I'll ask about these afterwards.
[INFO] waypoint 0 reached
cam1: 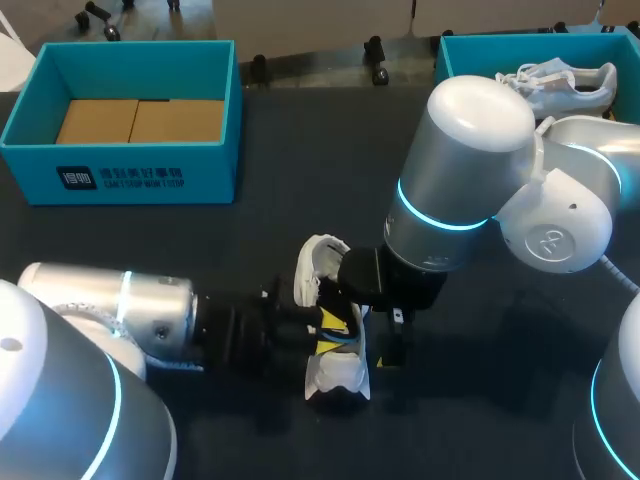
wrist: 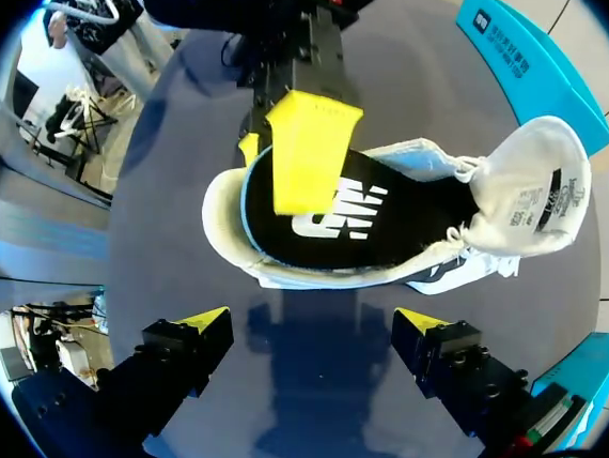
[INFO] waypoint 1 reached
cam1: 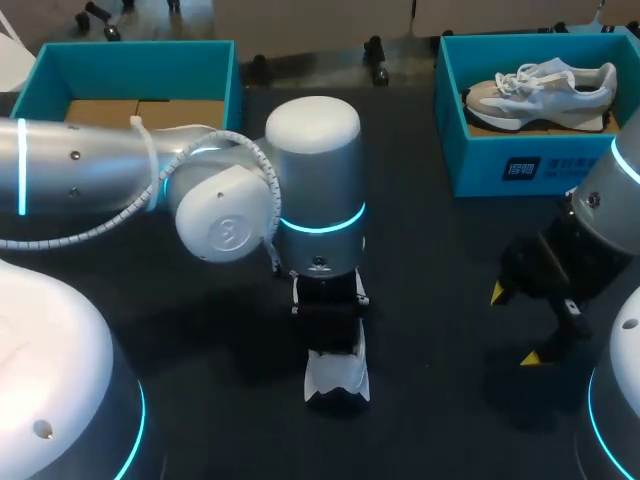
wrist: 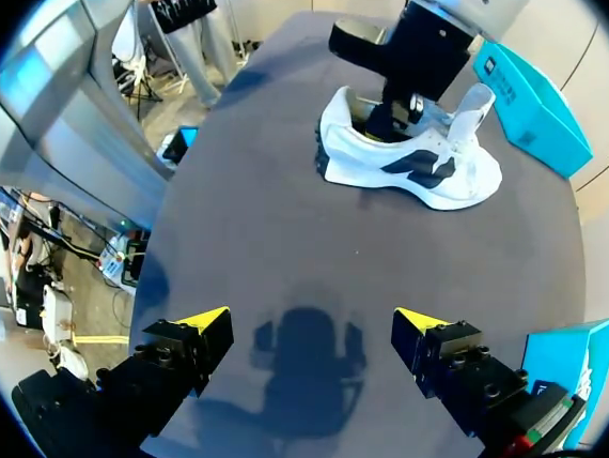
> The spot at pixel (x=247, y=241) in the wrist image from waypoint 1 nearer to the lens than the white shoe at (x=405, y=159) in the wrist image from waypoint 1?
no
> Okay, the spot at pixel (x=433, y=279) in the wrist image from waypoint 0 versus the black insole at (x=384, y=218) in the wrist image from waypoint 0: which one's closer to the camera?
the black insole at (x=384, y=218) in the wrist image from waypoint 0
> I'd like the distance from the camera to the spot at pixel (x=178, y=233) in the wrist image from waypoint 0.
22.4 cm
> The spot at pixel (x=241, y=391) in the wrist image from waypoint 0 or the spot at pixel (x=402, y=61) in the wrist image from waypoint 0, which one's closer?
the spot at pixel (x=241, y=391) in the wrist image from waypoint 0
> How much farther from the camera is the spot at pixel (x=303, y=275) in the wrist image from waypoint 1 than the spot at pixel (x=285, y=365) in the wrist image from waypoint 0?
7.7 cm
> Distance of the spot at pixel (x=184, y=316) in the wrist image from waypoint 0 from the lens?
20.7 cm
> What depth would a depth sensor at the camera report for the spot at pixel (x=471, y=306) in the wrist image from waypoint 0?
18.1 cm
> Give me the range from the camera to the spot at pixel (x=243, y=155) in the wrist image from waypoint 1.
33.0 cm
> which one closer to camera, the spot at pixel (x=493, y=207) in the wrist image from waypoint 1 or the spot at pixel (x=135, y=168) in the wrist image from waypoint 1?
the spot at pixel (x=493, y=207) in the wrist image from waypoint 1
